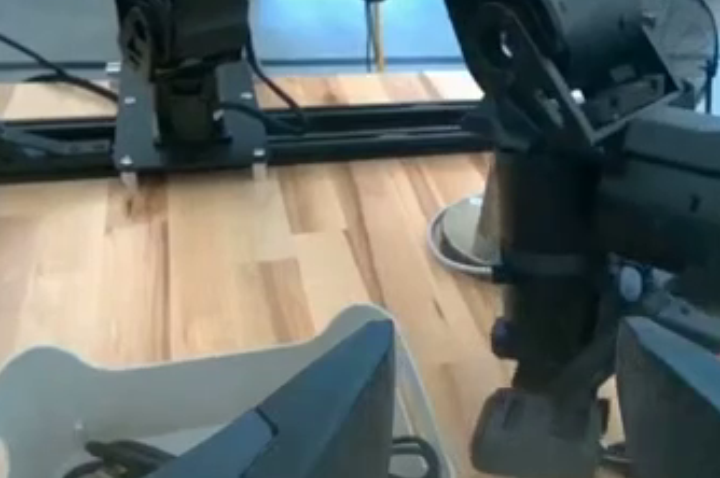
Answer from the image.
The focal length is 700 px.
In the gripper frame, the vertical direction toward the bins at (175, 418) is down.
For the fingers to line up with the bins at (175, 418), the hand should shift 16.2 centimeters left.
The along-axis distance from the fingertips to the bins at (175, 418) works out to 22.9 centimeters.
